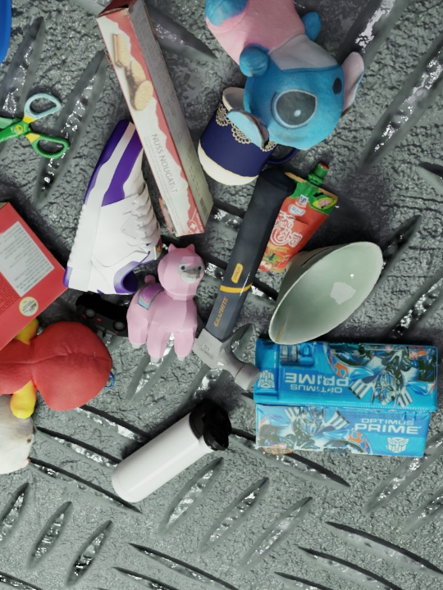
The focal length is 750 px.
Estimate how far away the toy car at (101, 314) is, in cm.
106.0
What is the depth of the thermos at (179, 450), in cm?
115.6
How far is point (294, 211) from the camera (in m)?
0.917
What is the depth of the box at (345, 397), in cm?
104.0
